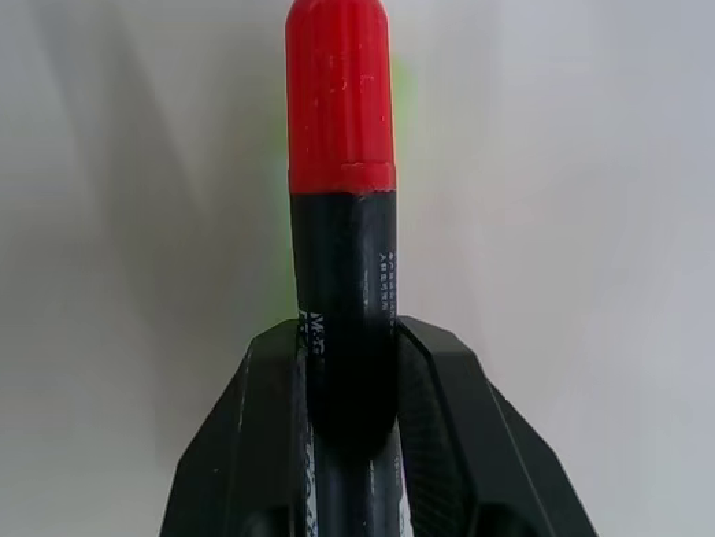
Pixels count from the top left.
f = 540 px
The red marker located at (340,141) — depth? 84 millimeters
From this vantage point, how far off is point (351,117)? 84 millimeters
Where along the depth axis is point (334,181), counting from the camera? 84 millimeters
